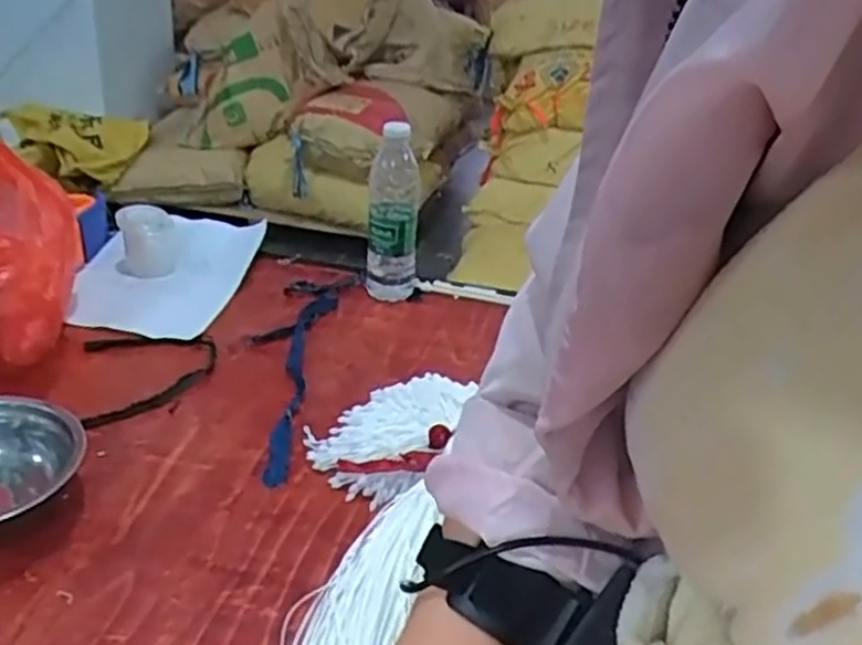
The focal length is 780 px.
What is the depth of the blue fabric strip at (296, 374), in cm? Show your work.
Opposite edges: (320, 293), (265, 485)
Actual span ~ 20.7 cm
Span in pixels = sqrt((320 - 265)**2 + (485 - 293)**2) = 200 px
Distance from the camera = focal length * actual span / span in pixels = 780 * 20.7 / 200 = 80.7 cm
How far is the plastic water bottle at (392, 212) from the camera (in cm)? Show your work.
Opposite edges: (397, 120), (390, 302)
Actual span ~ 21.9 cm
Span in pixels = sqrt((397 - 390)**2 + (302 - 120)**2) = 182 px
Distance from the camera = focal length * actual span / span in pixels = 780 * 21.9 / 182 = 93.9 cm
